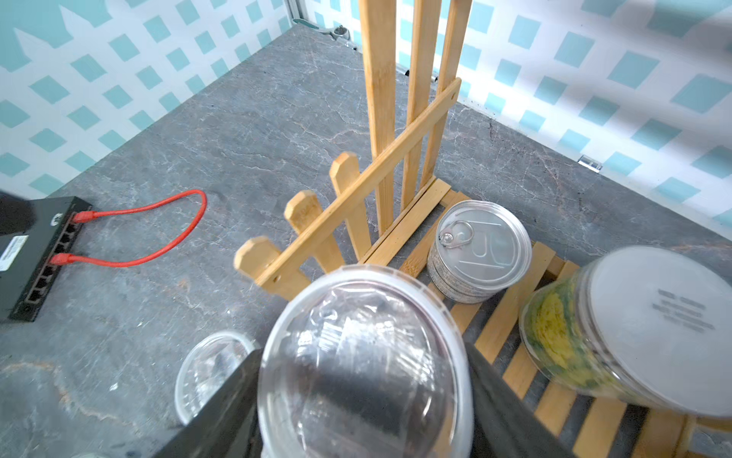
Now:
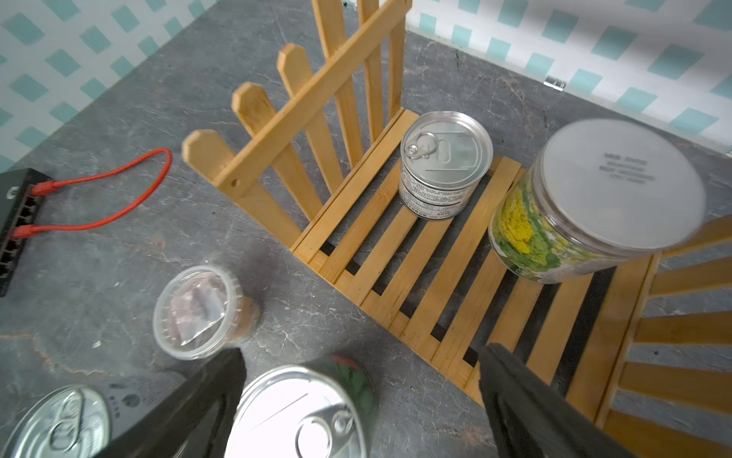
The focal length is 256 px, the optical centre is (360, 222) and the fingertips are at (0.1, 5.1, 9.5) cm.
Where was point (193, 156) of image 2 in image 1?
[243, 263]
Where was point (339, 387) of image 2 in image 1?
out of view
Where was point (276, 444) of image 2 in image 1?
out of view
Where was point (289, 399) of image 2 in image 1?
out of view
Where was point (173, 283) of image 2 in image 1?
[200, 347]
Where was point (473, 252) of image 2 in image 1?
[503, 341]
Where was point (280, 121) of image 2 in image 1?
[325, 220]
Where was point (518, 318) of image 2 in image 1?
[550, 425]
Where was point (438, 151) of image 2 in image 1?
[474, 242]
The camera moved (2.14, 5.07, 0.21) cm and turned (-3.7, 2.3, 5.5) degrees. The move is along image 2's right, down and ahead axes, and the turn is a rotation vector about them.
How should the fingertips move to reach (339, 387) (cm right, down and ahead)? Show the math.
In image 1: out of view, so can't triangulate
Depth by eye ≈ 13.2 cm
Right of the camera ≈ -1.1 cm
Down from the camera ≈ 8.0 cm
From the fingertips = (right, down, depth) − fingertips = (-1.1, 8.0, 13.2) − (0.1, 5.1, 9.5) = (-1.2, 2.9, 3.7) cm
Would closing now pinch that exact spot? no
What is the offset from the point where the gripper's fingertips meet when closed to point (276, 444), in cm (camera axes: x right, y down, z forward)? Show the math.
In image 1: out of view, so can't triangulate
Depth by eye ≈ 12.7 cm
Right of the camera ≈ -4.1 cm
Down from the camera ≈ 10.3 cm
From the fingertips = (right, down, depth) − fingertips = (-4.1, 10.3, 12.7) − (0.1, 5.1, 9.5) = (-4.2, 5.2, 3.2) cm
Would closing now pinch that exact spot? no
